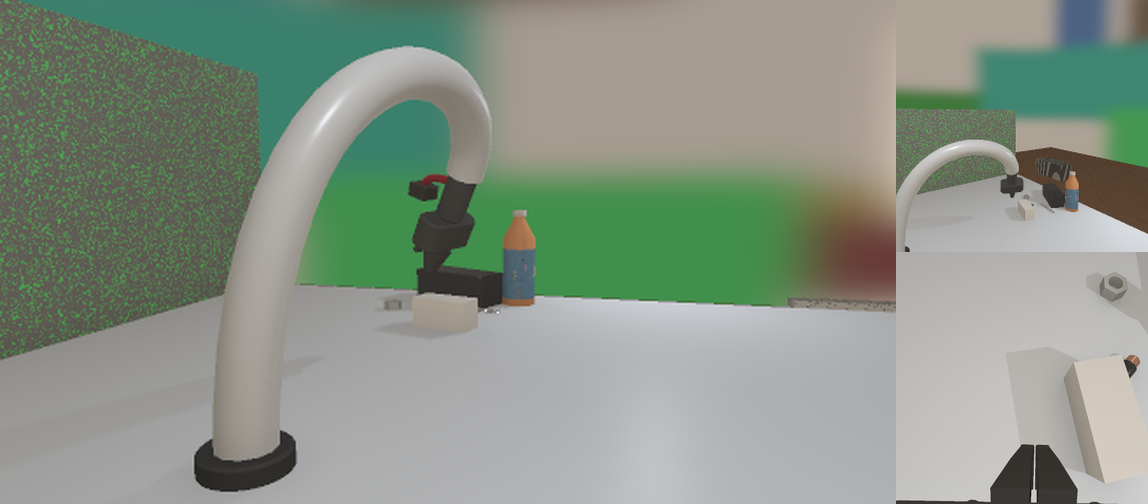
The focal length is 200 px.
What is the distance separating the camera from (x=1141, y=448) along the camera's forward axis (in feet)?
0.56

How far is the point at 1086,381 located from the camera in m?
0.19

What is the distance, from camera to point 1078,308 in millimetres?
277

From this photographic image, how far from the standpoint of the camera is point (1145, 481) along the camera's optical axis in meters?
0.21

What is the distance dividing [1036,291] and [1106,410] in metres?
0.19

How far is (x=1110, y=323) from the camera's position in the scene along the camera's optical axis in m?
0.27

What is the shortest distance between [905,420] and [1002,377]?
0.378 ft

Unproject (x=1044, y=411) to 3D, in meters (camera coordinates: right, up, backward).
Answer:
(0.026, -0.039, -0.235)

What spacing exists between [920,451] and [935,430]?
25 millimetres

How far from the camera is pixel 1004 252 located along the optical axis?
0.30m

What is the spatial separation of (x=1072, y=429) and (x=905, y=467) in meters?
0.18

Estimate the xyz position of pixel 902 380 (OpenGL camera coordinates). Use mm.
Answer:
(-138, -3, -248)

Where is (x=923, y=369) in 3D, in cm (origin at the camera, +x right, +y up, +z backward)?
(-11.6, 0.9, -25.2)

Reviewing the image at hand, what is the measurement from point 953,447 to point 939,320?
16.0 cm

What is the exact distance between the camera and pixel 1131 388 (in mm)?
187

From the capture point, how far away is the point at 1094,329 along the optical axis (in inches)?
10.51

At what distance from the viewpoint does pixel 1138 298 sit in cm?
28.1
